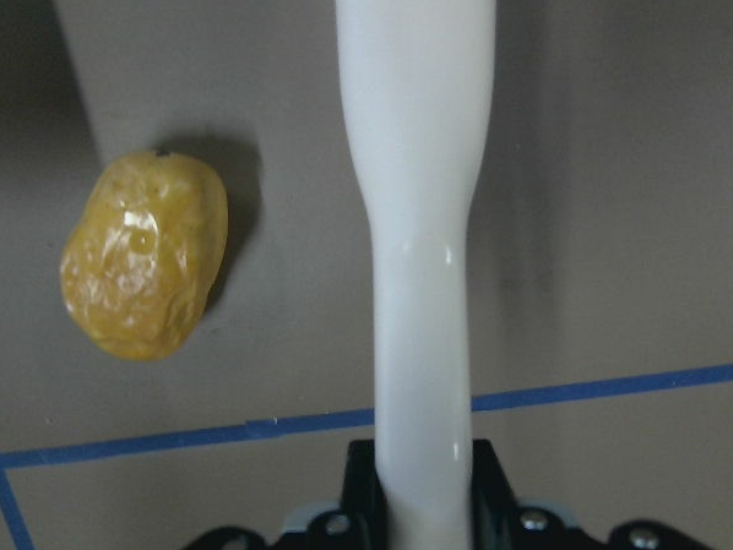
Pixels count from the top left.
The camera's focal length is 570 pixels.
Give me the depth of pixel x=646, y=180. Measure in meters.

0.255

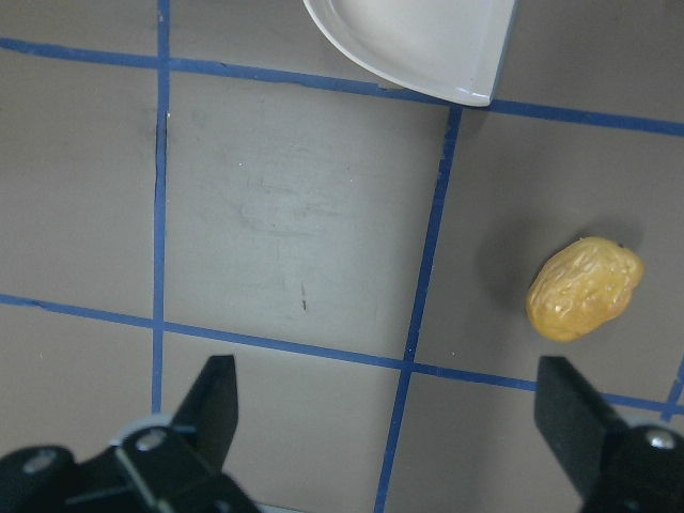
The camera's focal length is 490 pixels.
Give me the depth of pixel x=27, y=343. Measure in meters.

0.473

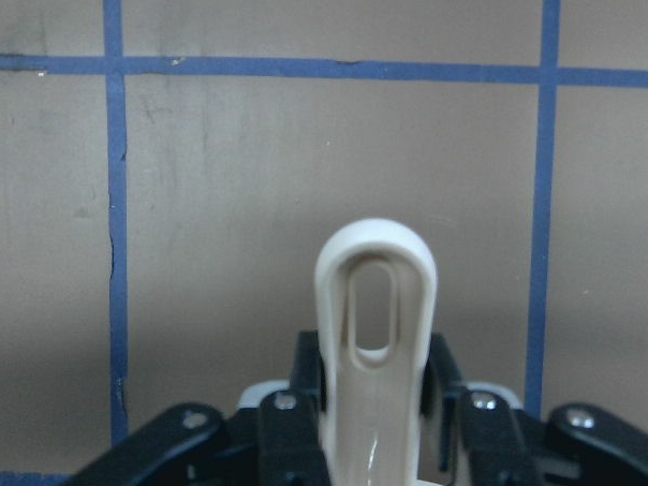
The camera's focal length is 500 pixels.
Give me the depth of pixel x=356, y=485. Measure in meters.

0.169

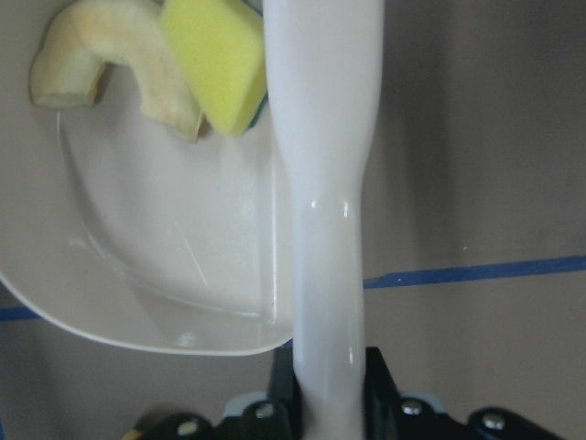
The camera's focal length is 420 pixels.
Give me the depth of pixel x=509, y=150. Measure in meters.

0.270

